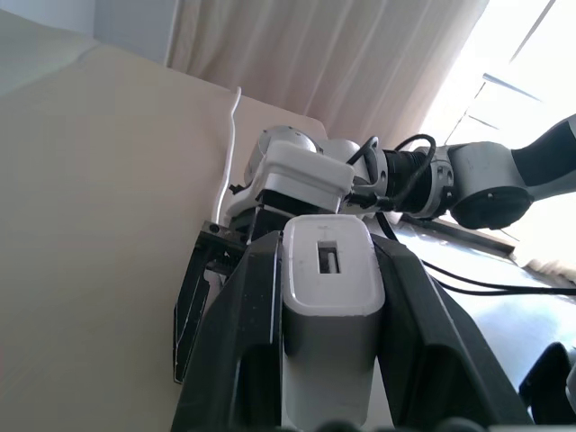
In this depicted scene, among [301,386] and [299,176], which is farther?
[299,176]

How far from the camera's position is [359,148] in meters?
0.32

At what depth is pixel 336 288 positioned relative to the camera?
0.246 feet

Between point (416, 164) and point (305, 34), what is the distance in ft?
3.95

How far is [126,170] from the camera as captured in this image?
1.131 feet

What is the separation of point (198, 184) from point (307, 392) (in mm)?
313

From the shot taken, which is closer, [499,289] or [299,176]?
[299,176]

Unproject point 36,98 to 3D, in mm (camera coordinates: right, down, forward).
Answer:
(-283, -135, 395)

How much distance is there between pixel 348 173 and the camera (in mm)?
180

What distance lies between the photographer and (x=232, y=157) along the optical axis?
0.44 metres

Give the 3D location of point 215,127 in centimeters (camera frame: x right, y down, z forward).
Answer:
(-10.1, -12.7, 49.7)

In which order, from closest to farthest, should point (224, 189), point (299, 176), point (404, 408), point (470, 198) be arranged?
point (404, 408), point (299, 176), point (470, 198), point (224, 189)

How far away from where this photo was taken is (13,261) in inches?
8.91

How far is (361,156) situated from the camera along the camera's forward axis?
1.030 ft

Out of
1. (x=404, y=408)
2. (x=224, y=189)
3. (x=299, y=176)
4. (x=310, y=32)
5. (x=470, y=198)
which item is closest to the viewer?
(x=404, y=408)

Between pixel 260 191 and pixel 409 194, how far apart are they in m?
0.17

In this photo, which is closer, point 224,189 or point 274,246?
point 274,246

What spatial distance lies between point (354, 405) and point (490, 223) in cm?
29.7

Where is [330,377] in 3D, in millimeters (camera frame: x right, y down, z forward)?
(10, 37, 81)

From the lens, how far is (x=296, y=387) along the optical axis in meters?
0.08

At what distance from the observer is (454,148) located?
1.046 ft

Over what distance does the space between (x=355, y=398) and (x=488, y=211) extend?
28.5 cm
